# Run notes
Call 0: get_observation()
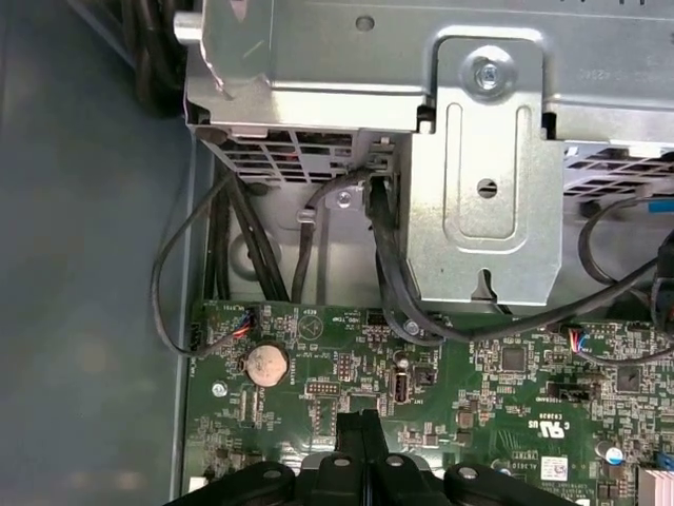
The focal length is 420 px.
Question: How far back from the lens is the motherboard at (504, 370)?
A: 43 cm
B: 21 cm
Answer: B

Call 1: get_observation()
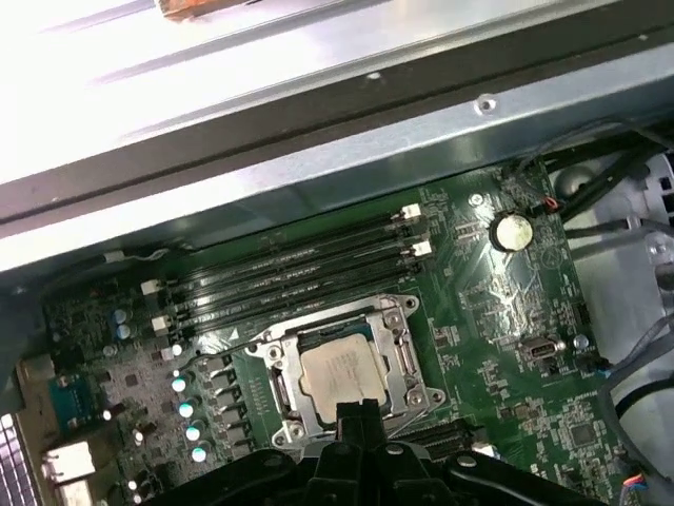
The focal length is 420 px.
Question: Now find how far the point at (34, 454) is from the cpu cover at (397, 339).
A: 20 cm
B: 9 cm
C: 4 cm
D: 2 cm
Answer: A

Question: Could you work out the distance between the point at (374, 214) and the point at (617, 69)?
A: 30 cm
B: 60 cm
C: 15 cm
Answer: C

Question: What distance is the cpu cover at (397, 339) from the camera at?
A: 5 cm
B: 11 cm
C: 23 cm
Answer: C

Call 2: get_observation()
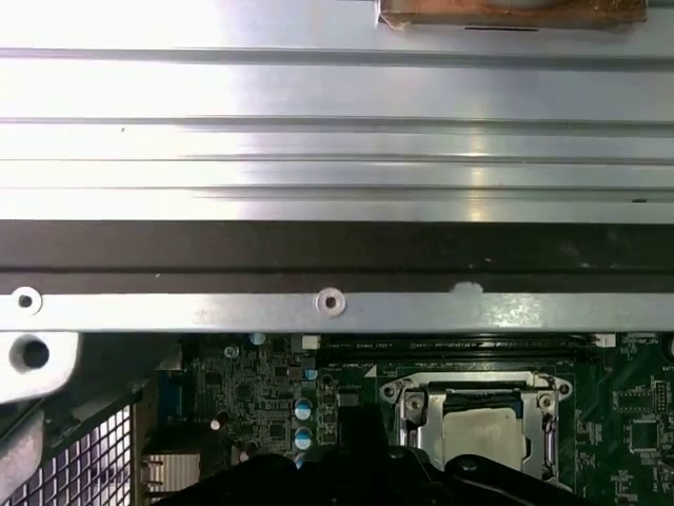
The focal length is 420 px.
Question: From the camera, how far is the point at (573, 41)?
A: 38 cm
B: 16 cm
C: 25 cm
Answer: C

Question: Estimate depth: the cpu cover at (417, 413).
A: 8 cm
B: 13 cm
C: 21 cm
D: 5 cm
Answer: C

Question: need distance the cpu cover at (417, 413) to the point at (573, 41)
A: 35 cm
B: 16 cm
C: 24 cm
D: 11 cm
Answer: C

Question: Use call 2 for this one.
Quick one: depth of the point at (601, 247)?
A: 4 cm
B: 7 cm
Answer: B

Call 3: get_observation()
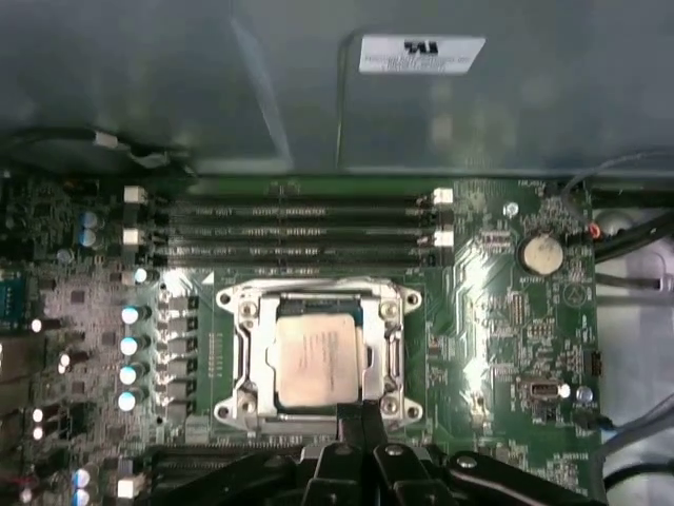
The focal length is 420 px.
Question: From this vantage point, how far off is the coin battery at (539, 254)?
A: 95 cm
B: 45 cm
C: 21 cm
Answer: C

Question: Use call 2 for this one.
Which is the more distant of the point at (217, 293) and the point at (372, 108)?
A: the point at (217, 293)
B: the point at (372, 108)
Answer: B

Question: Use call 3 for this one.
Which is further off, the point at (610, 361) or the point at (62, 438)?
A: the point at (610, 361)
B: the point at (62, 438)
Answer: A

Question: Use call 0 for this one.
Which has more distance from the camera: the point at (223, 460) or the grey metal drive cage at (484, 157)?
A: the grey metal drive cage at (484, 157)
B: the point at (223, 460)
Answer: B

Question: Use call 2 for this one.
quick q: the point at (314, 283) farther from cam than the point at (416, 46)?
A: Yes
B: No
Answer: B

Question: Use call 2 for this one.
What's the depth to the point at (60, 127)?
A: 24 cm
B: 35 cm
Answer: A

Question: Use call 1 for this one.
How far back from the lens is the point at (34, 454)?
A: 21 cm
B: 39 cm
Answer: A

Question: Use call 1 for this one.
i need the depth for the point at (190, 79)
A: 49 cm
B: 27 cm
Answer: B

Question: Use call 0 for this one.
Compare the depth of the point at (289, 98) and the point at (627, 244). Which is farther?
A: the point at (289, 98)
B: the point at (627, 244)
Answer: B

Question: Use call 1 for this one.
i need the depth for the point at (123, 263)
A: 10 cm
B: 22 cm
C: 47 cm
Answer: B

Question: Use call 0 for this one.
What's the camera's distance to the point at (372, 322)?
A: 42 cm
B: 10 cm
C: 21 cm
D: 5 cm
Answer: C

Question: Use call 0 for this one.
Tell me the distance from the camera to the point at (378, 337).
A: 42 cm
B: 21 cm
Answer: B

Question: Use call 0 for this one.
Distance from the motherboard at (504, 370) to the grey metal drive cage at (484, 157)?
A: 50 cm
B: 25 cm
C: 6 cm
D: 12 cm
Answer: D

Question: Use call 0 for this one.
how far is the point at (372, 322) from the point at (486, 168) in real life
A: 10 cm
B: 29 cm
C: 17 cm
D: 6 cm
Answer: A

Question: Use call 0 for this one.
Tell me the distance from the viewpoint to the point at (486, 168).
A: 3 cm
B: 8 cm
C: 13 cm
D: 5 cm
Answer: C

